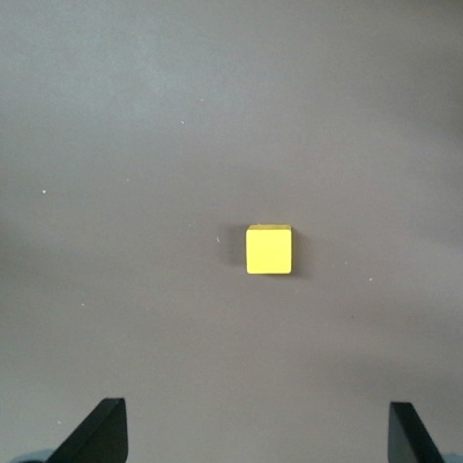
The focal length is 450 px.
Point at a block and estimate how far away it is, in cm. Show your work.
Position in the image: (268, 249)
Opposite edges: (269, 224), (269, 274)
Apparent size = 274 - 224 = 50 px
Physical size: about 5.5 cm
Depth = focal length * physical size / apparent size = 450 * 5.5 / 50 = 49.5 cm
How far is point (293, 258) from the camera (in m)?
0.55
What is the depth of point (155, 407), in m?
0.59
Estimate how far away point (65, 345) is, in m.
0.57
